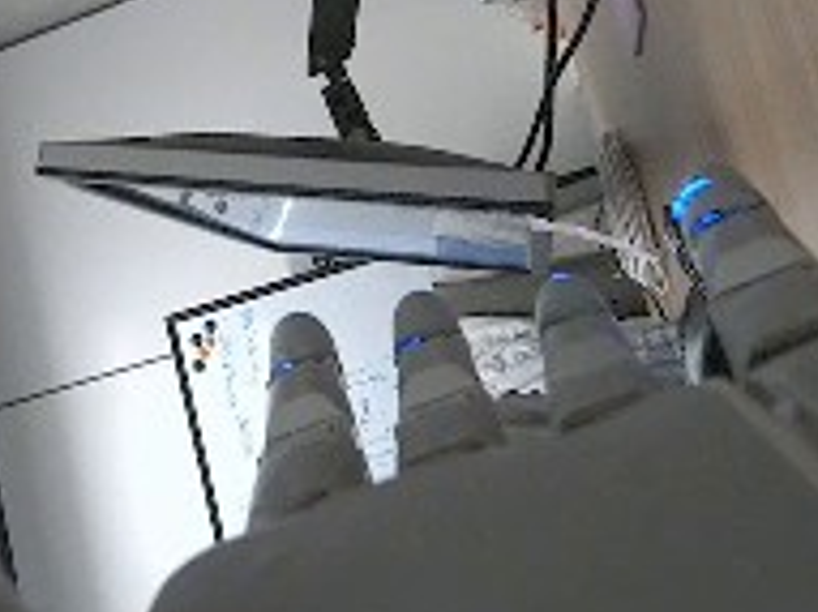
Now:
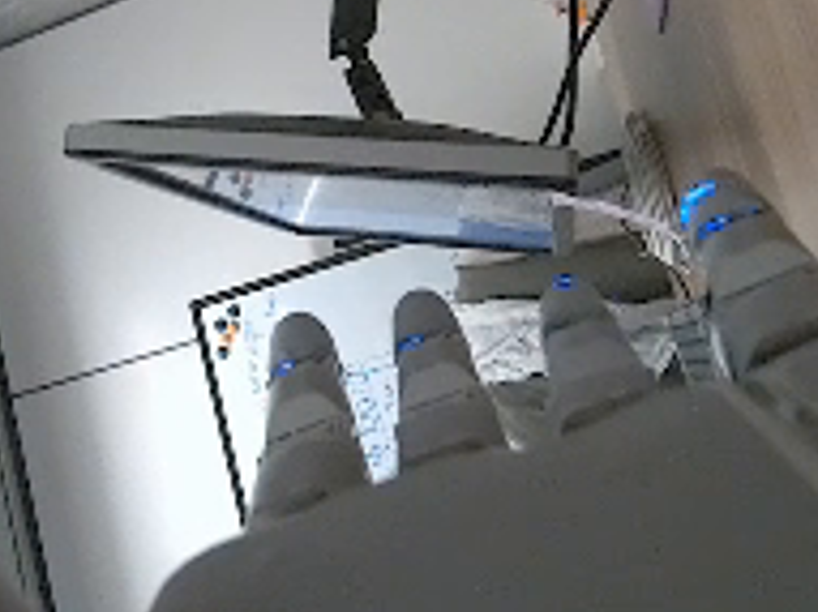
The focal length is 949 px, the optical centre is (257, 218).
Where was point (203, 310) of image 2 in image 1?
[178, 324]
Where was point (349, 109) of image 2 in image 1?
[325, 128]
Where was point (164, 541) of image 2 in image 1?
[137, 556]
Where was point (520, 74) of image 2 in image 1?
[496, 91]
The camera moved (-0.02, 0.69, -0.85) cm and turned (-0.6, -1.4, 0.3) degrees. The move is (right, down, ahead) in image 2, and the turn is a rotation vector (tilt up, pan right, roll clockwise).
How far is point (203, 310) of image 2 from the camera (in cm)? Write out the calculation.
Match in image 1: (178, 324)
Lens distortion: small, but non-square pixels can throw off triangulation
Depth ≈ 213.4 cm
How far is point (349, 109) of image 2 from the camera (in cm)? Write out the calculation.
Match in image 1: (325, 128)
Lens distortion: small
Without the rotation = (325, 128) rotated by (0.6, 1.4, -0.3) degrees = (348, 117)
Disparity in y = 117 - 109 = 8 px, too small to triangulate
Depth ≈ 236.6 cm
